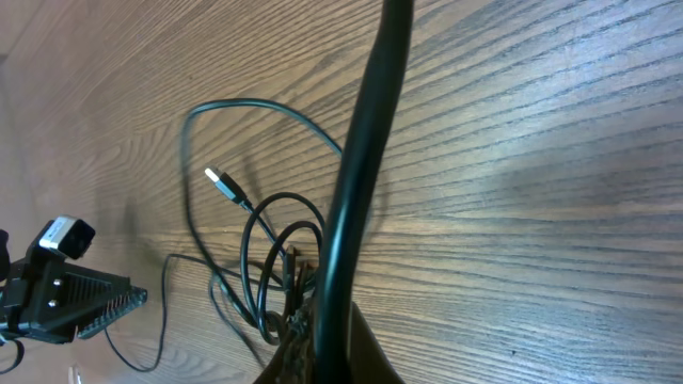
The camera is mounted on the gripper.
**Question:** Give the depth of the spot at (447,74) relative to the camera. Reply in plain English.
**Answer:** Roughly 19.9 cm from the viewpoint.

**Question:** Please report the distance between the lens and the spot at (292,18). Reply in plain English.
**Answer:** Depth: 25.7 cm.

**Question:** Is the spot at (623,301) nearer than 6.8 cm to the camera or not?
**Answer:** No

**Question:** Camera distance of the spot at (63,222)? Reply in plain English.
**Answer:** The camera is 39.9 cm from the spot at (63,222).

**Question:** For this image, determine the depth of the spot at (519,320). Reply in plain English.
**Answer:** I'd say 19.8 cm.

**Question:** what depth is the spot at (70,351) at
Reply in plain English.
**Answer:** The depth is 77.7 cm.

**Question:** How far is it from the spot at (96,195) over to the spot at (447,74)? Reply in plain English.
**Answer:** Straight line: 56.5 cm.

**Question:** Tell me the distance from the camera to the spot at (96,195). Reply in plain English.
**Answer:** I'd say 54.0 cm.

